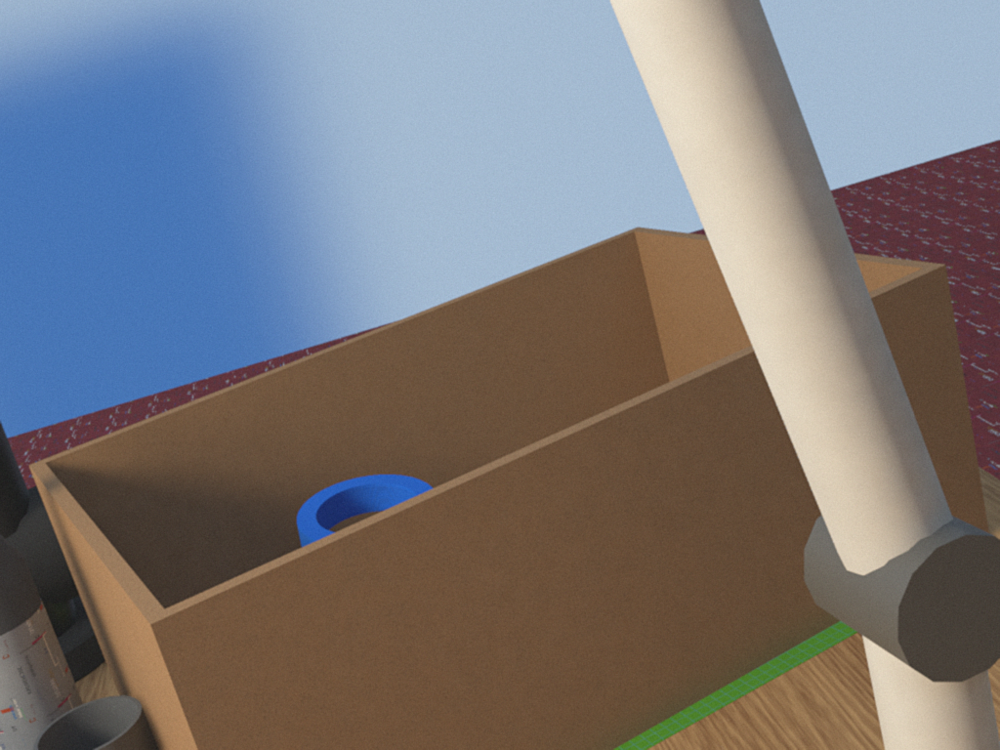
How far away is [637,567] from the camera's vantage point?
0.903 m

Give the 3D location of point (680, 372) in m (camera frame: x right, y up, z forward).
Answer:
(0.175, 0.002, 1.344)

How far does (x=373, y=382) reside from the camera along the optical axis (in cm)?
122.0

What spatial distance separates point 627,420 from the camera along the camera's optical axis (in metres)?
0.880

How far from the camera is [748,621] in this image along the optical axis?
955 millimetres

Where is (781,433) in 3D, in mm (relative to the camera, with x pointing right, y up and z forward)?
(192, -40, 941)

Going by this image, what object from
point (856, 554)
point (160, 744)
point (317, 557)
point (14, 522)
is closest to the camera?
point (856, 554)

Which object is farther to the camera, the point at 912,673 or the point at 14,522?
the point at 14,522

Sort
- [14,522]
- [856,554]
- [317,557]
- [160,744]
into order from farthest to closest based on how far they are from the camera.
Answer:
[14,522] > [160,744] > [317,557] > [856,554]

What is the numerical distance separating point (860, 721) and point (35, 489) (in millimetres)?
754

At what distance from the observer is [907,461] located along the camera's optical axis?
639mm

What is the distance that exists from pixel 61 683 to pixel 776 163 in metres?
0.691

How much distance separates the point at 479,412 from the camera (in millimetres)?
1274

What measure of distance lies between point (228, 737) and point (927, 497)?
0.410 meters

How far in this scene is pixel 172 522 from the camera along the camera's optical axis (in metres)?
1.155

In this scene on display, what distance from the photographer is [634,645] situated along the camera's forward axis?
91.2 cm

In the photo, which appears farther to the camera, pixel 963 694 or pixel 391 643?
pixel 391 643

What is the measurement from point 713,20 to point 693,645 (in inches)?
19.73

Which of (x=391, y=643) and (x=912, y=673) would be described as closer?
(x=912, y=673)

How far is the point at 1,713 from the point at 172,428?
0.870 ft

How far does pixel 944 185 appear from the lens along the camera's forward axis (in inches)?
218.77

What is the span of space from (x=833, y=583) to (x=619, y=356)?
0.660 metres

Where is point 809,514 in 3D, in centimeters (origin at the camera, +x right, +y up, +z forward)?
(21.6, -9.7, 96.5)
